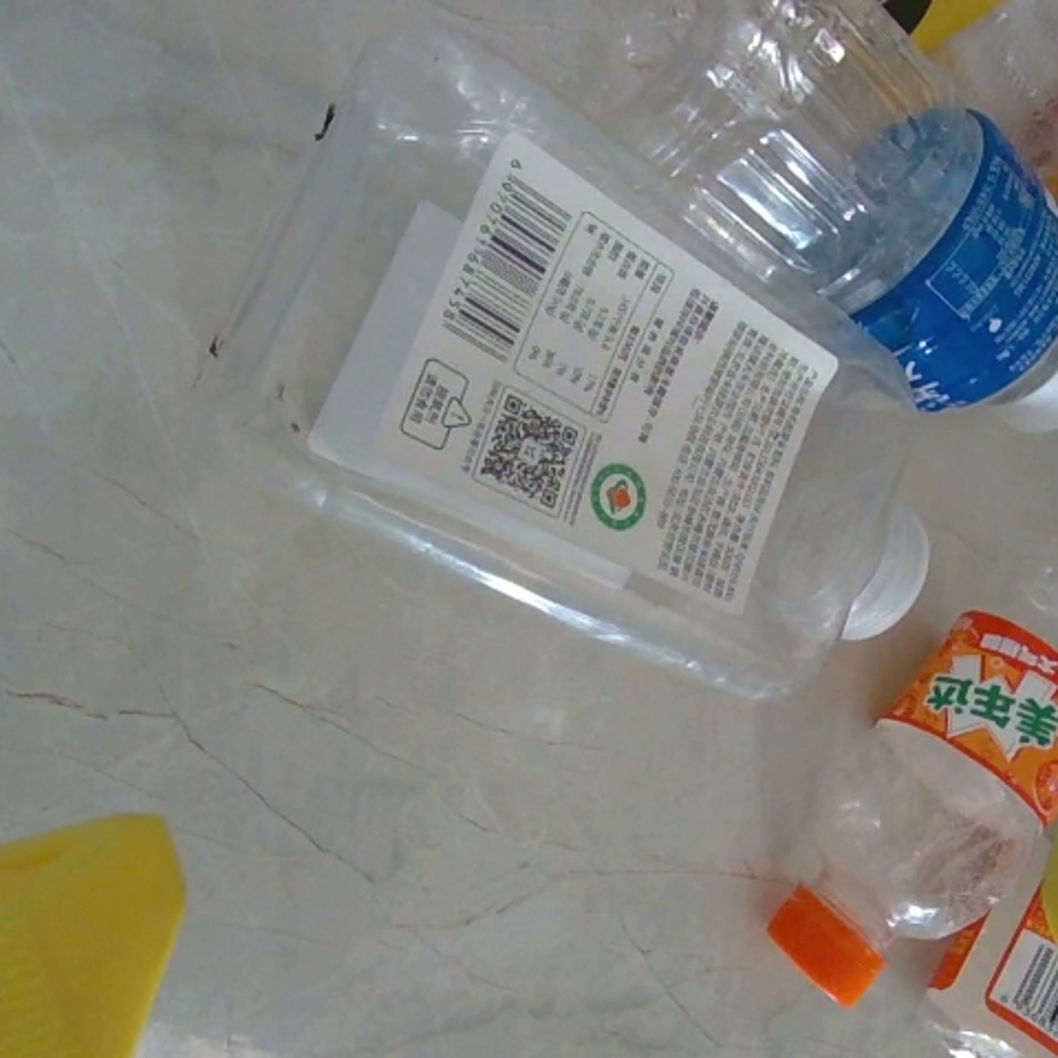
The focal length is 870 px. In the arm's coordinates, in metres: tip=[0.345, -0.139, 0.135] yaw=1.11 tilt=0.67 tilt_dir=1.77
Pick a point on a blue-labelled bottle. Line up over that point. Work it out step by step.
Blue-labelled bottle: pixel (948, 245)
Going straight down, the gripper lands at: (331, 668)
Gap right in the picture ~ 0.118 m
Gap up in the picture ~ 0.091 m
Picture right, in the arm's axes = (cos(yaw), sin(yaw)) = (cos(1.11), sin(1.11)) = (0.445, 0.896)
Picture up, in the arm's axes = (-sin(yaw), cos(yaw)) = (-0.896, 0.445)
Move = gap right * picture right + gap up * picture up = 0.118 * (0.445, 0.896) + 0.091 * (-0.896, 0.445) = (-0.029, 0.146) m
Target = tip + move = (0.345, -0.139) + (-0.029, 0.146) = (0.316, 0.007) m
Distance to move = sqrt((-0.029)**2 + 0.146**2) = 0.149 m
Lined up before the move (within 0.02 m)? 0.149 >= 0.02, so no
